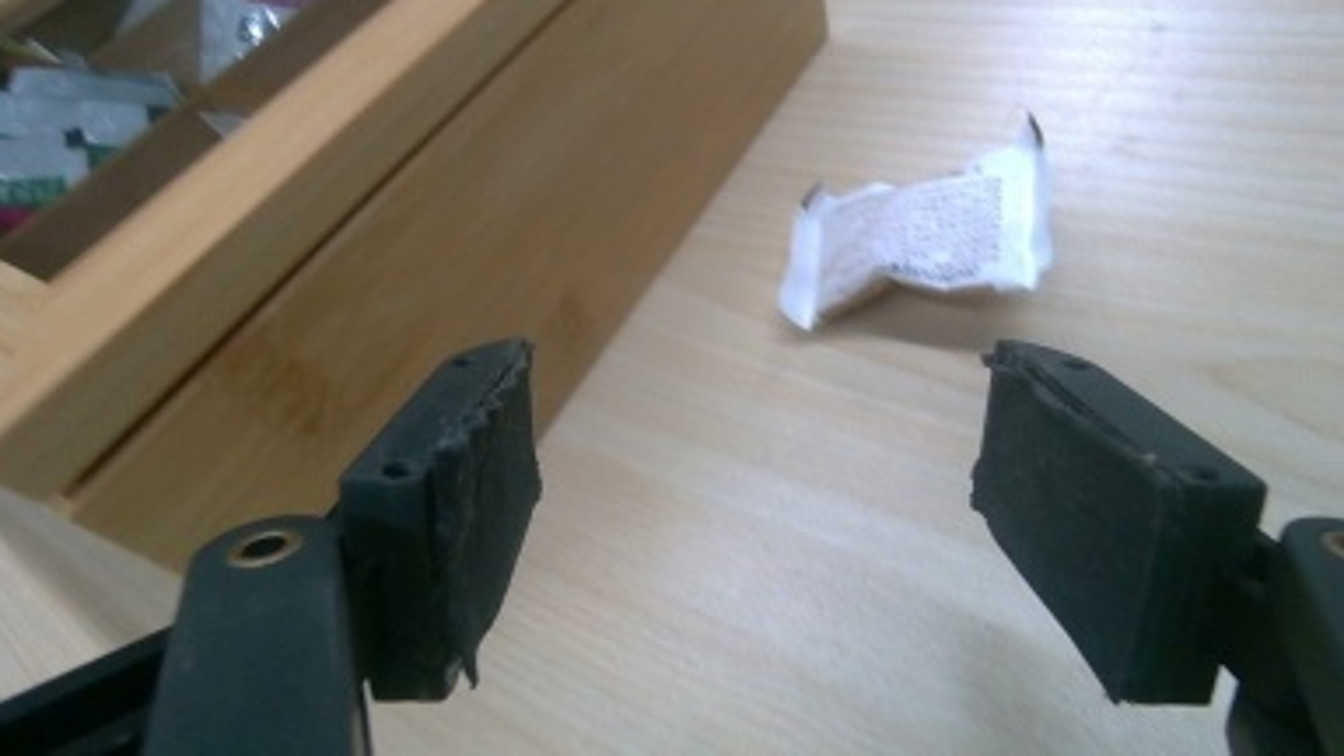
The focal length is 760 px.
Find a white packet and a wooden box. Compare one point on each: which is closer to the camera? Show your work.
White packet: pixel (943, 236), depth: about 16.6 cm
Wooden box: pixel (456, 187), depth: about 14.3 cm
Compare the depths: 14.3 < 16.6
Answer: wooden box
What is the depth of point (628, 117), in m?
0.18
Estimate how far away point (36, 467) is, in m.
0.10
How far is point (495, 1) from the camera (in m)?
0.14
